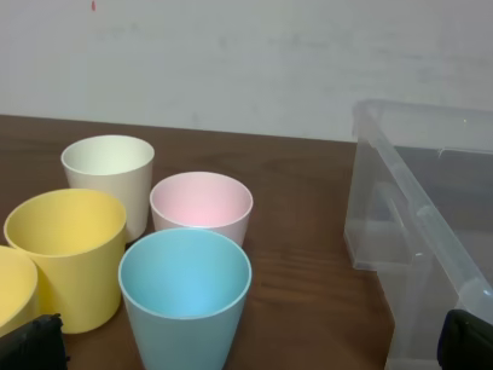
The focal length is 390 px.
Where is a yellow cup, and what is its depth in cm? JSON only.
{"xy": [65, 224], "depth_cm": 31.2}
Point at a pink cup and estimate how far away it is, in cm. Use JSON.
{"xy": [199, 200], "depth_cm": 36.8}
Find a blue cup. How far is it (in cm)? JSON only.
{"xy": [186, 270], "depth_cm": 27.8}
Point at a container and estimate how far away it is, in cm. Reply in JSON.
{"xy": [487, 229], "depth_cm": 41.9}
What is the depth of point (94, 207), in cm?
31.1
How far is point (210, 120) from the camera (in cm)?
59.5
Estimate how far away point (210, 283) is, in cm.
27.9
